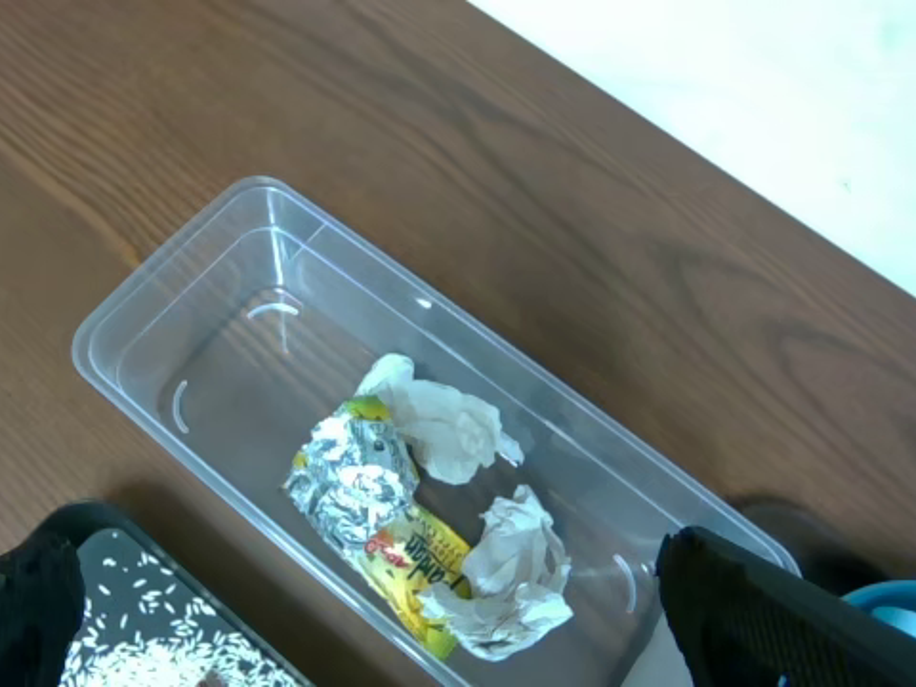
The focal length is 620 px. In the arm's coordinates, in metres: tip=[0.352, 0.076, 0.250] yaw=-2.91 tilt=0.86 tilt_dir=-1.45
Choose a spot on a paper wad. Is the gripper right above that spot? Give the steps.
Paper wad: at (518, 565)
Where the gripper would land: (303, 593)
Error right in the image ≈ 0.108 m
Error up in the image ≈ 0.014 m
Image right, in the arm's axes = (cos(yaw), sin(yaw)) = (cos(-2.91), sin(-2.91)) = (-0.973, -0.230)
Image up, in the arm's axes = (-sin(yaw), cos(yaw)) = (0.230, -0.973)
Move = error right × image right + error up × image up = 0.108 × (-0.973, -0.230) + 0.014 × (0.230, -0.973) = (-0.102, -0.038) m
Target = tip + move = (0.352, 0.076) + (-0.102, -0.038) = (0.250, 0.038) m
Distance to move = √((-0.102)² + (-0.038)²) = 0.109 m
Lined up (within 0.02 m)? 0.109 ≥ 0.02, so no
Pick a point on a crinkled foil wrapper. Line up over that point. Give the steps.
Crinkled foil wrapper: at (352, 483)
Where the gripper would land: (303, 593)
Error right in the image ≈ 0.021 m
Error up in the image ≈ 0.051 m
Image right, in the arm's axes = (cos(yaw), sin(yaw)) = (cos(-2.91), sin(-2.91)) = (-0.973, -0.230)
Image up, in the arm's axes = (-sin(yaw), cos(yaw)) = (0.230, -0.973)
Move = error right × image right + error up × image up = 0.021 × (-0.973, -0.230) + 0.051 × (0.230, -0.973) = (-0.009, -0.054) m
Target = tip + move = (0.352, 0.076) + (-0.009, -0.054) = (0.343, 0.022) m
Distance to move = √((-0.009)² + (-0.054)²) = 0.055 m
Lined up to begin with (within 0.02 m)? 0.055 ≥ 0.02, so no
